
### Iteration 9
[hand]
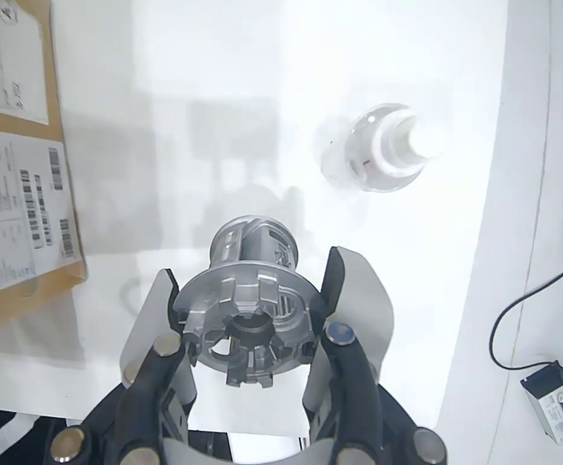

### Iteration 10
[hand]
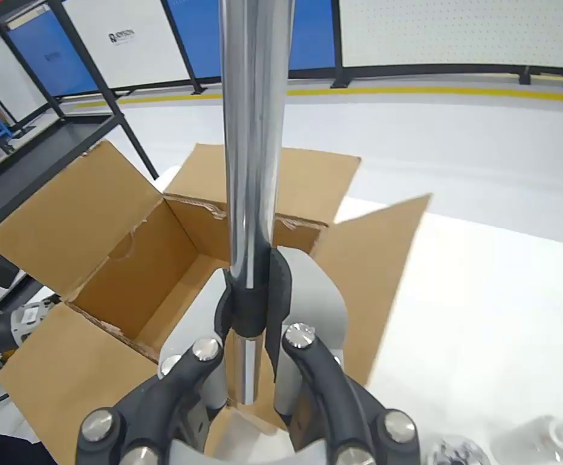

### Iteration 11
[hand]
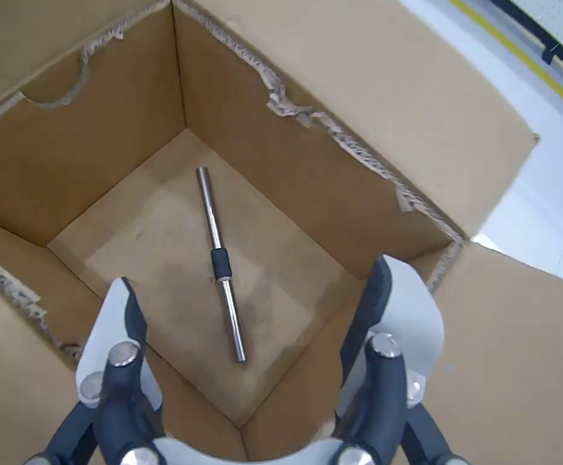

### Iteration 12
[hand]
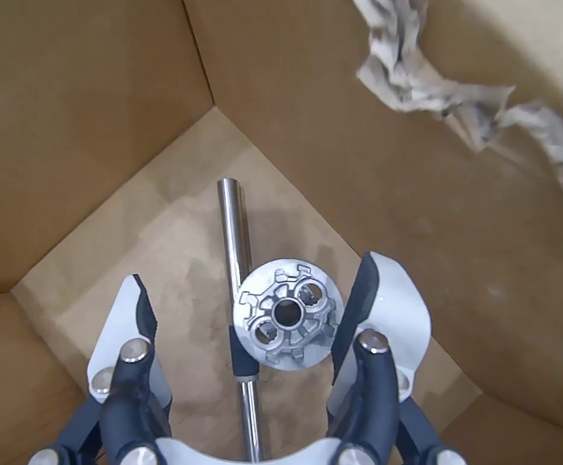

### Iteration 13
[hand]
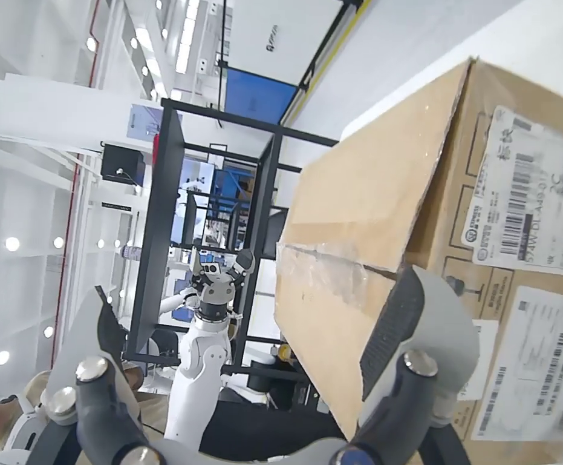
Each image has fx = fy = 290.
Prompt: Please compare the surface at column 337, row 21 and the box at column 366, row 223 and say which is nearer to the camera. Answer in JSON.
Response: {"estimate": "box at column 366, row 223"}

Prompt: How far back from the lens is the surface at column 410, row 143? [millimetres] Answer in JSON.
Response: {"estimate_mm": 189}

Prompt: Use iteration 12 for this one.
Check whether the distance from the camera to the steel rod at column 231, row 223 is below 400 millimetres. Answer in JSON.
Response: {"estimate": true}

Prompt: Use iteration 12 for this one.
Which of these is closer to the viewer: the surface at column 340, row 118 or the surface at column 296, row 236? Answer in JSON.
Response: {"estimate": "surface at column 340, row 118"}

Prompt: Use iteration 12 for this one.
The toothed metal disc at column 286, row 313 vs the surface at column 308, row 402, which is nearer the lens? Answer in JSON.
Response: {"estimate": "toothed metal disc at column 286, row 313"}

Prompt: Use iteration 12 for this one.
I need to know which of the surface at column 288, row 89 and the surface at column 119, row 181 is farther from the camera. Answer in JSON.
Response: {"estimate": "surface at column 119, row 181"}

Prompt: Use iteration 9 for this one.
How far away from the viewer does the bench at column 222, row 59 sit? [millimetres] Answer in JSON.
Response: {"estimate_mm": 223}

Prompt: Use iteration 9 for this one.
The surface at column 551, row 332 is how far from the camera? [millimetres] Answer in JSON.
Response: {"estimate_mm": 825}

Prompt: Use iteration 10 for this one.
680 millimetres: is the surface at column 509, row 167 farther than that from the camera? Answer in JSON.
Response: {"estimate": true}

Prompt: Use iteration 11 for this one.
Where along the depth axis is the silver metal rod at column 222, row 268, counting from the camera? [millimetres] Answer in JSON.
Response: {"estimate_mm": 307}

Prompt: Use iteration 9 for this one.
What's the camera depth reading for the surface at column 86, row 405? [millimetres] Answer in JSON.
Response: {"estimate_mm": 294}

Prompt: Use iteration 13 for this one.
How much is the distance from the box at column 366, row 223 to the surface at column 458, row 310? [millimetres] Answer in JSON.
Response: {"estimate_mm": 149}

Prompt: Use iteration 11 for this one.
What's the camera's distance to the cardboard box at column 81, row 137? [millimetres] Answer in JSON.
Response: {"estimate_mm": 250}

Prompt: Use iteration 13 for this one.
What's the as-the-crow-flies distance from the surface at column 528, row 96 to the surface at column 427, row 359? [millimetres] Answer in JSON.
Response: {"estimate_mm": 181}

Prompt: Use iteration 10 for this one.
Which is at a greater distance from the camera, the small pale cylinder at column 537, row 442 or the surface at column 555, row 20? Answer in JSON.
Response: {"estimate": "surface at column 555, row 20"}

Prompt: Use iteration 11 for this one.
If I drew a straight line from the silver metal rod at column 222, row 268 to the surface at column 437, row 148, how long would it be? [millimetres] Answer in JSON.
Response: {"estimate_mm": 222}

